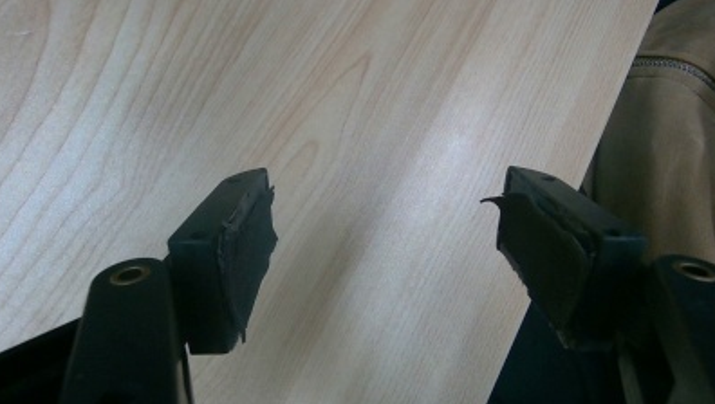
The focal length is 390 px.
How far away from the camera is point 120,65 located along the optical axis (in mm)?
159

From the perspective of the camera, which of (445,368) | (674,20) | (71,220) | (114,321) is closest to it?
(114,321)

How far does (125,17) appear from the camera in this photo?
0.162 metres

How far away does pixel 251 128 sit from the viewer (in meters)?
0.168

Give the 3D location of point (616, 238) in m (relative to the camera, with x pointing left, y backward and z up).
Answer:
(-0.044, -0.066, -0.006)

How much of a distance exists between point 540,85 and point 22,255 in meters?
0.243

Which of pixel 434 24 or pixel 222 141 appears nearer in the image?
pixel 222 141

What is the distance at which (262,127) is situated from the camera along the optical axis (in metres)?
0.169

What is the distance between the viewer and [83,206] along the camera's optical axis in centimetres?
15.2

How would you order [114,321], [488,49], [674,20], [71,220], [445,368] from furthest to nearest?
[674,20] > [488,49] > [445,368] > [71,220] > [114,321]

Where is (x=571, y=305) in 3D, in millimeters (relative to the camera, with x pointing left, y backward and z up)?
(-40, -73, -19)

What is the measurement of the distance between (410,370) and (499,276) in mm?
61

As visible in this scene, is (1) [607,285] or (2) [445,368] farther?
(2) [445,368]

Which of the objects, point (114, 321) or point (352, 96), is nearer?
point (114, 321)

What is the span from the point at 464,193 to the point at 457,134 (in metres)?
0.029

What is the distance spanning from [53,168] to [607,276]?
0.606ft

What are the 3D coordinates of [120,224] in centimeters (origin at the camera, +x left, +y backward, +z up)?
(9.4, -15.4, -0.9)

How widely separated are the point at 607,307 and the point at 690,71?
0.248 meters

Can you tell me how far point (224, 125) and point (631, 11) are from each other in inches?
9.10

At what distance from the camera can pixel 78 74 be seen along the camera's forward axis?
15.6cm

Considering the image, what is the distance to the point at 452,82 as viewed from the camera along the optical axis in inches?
7.53

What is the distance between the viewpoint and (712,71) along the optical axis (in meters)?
0.235

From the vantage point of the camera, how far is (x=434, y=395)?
0.175 meters
